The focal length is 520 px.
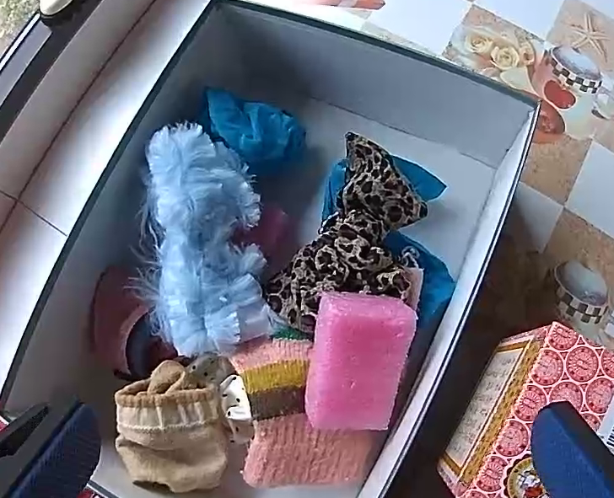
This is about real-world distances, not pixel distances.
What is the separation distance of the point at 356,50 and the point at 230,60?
9.9cm

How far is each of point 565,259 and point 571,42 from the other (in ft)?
0.59

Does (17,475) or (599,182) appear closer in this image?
(17,475)

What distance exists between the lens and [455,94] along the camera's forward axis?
11.04 inches

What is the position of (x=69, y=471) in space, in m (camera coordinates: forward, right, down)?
(0.093, -0.049, 0.046)

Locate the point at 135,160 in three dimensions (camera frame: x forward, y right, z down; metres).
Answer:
(0.285, -0.099, -0.051)

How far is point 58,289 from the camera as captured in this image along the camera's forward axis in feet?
0.86

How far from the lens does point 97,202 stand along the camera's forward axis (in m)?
0.27

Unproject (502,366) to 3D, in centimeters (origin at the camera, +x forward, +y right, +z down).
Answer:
(21.6, 8.7, 5.3)

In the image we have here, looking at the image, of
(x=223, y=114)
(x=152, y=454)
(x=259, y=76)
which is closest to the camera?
(x=152, y=454)

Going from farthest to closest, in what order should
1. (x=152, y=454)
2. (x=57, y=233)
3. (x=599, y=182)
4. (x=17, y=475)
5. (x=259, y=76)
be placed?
(x=57, y=233) → (x=259, y=76) → (x=599, y=182) → (x=152, y=454) → (x=17, y=475)

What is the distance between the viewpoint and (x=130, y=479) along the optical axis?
0.855 ft

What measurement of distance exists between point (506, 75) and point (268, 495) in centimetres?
34.0

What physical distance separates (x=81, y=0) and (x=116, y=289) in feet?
2.87

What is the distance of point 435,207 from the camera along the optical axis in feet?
1.11

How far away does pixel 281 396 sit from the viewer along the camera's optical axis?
26.3 cm

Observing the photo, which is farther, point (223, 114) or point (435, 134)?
point (435, 134)

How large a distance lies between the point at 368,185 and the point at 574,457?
208mm

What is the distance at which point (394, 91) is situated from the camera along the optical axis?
310 millimetres

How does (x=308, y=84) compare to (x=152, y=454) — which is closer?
(x=152, y=454)

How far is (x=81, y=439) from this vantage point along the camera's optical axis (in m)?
0.10

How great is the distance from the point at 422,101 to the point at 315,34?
0.08 m

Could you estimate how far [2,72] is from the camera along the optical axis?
885 mm
